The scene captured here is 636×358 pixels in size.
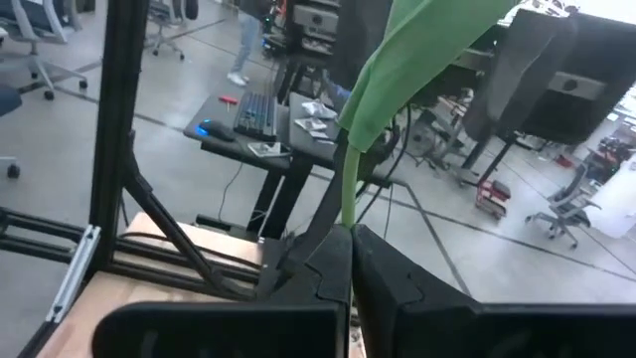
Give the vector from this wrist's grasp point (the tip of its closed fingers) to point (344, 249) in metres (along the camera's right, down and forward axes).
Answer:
(-0.004, -0.001, -0.025)

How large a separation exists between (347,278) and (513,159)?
20.359 feet

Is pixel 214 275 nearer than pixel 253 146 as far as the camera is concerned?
Yes

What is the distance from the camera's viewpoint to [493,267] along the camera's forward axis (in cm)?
297.1

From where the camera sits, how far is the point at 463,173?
4607 millimetres

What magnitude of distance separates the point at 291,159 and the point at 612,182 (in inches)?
216.60

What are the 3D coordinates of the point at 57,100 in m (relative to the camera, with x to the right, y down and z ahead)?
(-2.022, -0.613, 2.464)

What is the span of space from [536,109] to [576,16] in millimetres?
47

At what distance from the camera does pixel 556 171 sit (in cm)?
493.2

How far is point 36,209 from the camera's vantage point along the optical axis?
162.5 centimetres

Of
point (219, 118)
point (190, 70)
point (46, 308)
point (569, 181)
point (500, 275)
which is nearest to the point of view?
point (46, 308)

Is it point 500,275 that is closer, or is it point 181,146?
point 181,146

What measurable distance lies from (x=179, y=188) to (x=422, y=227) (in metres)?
2.185

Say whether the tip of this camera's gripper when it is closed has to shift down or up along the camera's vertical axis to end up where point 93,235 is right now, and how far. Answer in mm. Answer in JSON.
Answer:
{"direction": "down", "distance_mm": 72}

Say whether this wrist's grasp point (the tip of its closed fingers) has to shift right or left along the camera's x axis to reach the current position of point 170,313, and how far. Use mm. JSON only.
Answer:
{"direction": "left", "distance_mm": 27}

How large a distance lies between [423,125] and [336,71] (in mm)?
5024

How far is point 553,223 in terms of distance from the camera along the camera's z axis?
426.2 centimetres

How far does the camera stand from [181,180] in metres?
2.271

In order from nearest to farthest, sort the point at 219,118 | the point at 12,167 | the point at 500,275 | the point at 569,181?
the point at 219,118
the point at 12,167
the point at 500,275
the point at 569,181

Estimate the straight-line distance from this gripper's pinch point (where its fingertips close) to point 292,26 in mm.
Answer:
144

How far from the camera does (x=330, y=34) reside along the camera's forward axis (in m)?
0.194

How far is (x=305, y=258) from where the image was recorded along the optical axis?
59.7cm

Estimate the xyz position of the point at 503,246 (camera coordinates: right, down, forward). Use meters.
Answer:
(1.973, 0.703, 3.424)

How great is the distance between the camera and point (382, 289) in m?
0.069

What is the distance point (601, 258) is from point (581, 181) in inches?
40.37

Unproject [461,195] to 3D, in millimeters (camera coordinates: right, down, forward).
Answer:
(1856, 196, 4178)

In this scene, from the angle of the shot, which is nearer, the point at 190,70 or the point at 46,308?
the point at 46,308
